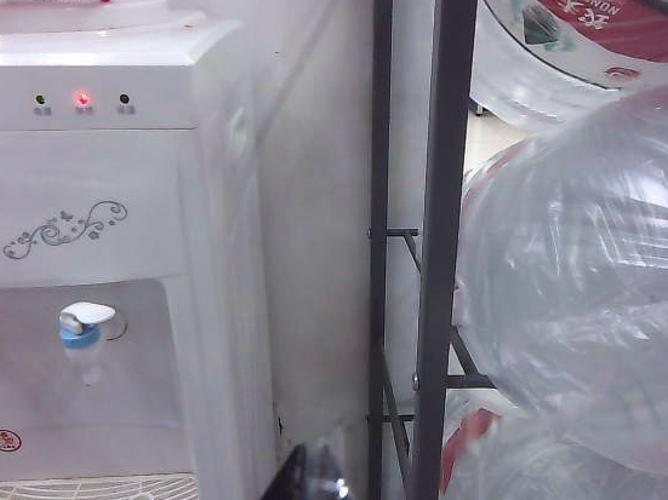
- more distant of the spot at (156,34) / the spot at (483,454): the spot at (483,454)
- the vertical switch seen at (90,312) range from camera: 15.0 inches
- the spot at (58,80) or the spot at (194,440) farther away: the spot at (194,440)
- estimated depth of the spot at (87,338): 15.6 inches
